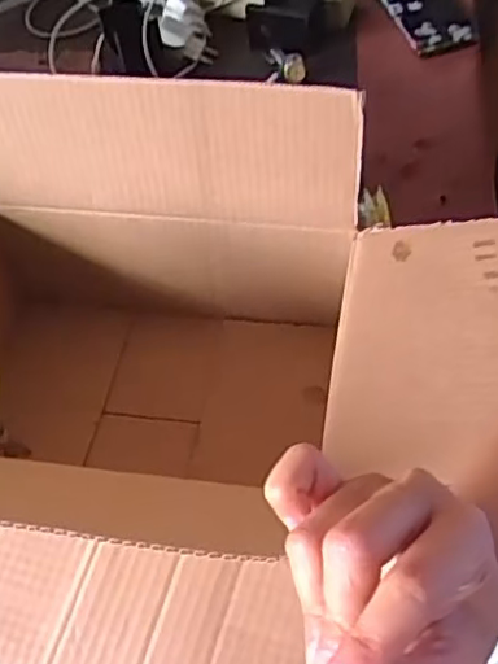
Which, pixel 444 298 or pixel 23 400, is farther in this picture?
pixel 23 400

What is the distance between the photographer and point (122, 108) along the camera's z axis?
598 millimetres

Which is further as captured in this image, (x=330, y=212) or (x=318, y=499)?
(x=330, y=212)

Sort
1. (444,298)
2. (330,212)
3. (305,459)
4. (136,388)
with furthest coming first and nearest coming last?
1. (136,388)
2. (330,212)
3. (444,298)
4. (305,459)

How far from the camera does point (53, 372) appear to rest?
0.767 m

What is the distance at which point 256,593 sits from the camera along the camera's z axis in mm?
445

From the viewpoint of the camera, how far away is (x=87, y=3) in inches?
43.12

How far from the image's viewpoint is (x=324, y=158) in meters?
0.600

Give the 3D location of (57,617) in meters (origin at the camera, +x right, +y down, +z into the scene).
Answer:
(-0.116, 0.173, 0.456)

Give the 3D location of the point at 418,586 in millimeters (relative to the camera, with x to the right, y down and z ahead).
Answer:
(46, 69, 204)

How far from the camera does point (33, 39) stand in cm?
107.6

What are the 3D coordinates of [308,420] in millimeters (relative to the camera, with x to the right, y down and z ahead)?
(52, 78, 677)

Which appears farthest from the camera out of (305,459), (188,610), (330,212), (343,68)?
(343,68)

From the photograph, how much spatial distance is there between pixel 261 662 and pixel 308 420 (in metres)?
0.276

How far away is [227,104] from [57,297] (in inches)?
10.70

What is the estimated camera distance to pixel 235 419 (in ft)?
2.254

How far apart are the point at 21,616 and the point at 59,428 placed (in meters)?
0.322

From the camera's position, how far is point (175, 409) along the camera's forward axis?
69.5cm

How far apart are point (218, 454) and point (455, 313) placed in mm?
242

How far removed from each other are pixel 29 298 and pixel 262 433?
0.854 ft

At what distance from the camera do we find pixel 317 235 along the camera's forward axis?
649 mm

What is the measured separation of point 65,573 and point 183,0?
2.667 feet

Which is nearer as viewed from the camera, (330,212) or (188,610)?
(188,610)
